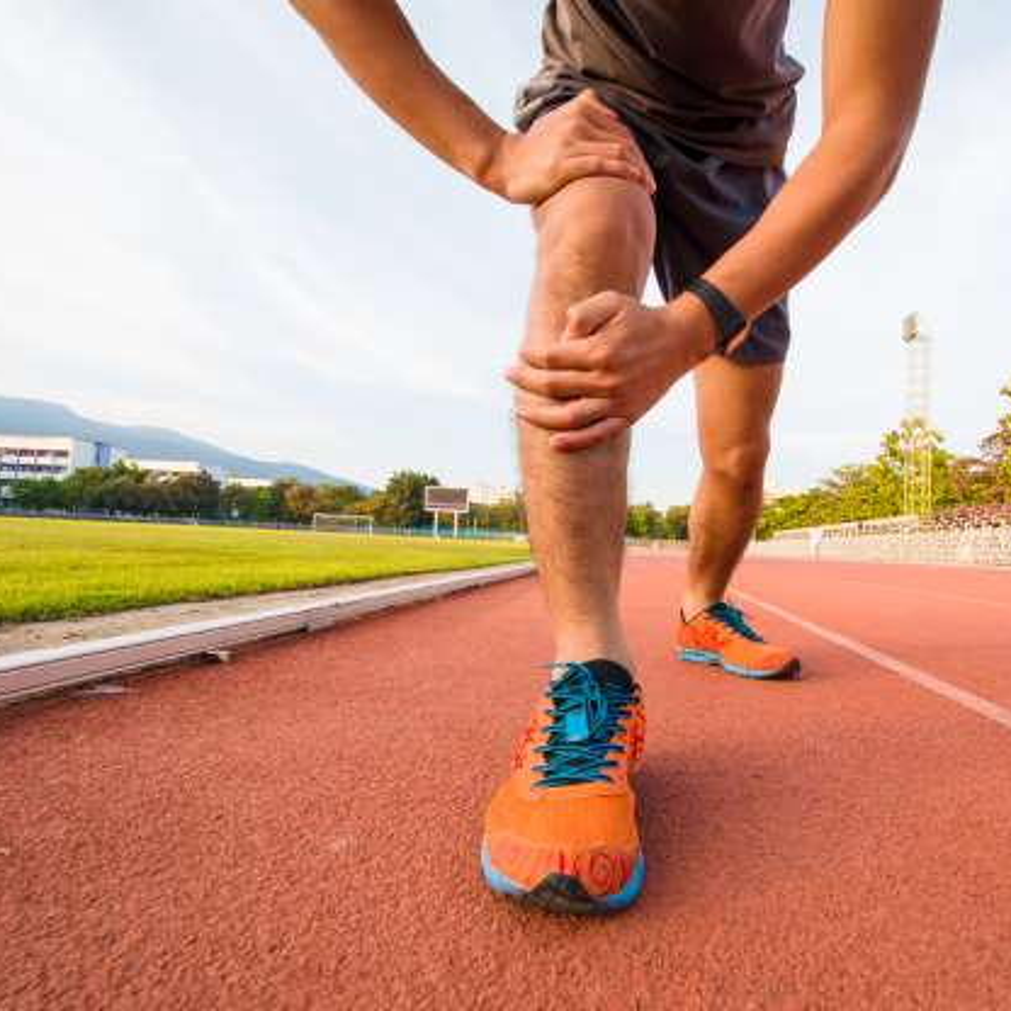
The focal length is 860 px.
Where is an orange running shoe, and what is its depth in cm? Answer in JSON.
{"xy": [572, 798], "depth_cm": 55.1}
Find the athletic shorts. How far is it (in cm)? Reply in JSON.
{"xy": [693, 215], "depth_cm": 92.7}
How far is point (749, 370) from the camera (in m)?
1.105
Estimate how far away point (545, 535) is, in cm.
67.4
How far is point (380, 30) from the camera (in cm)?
68.2
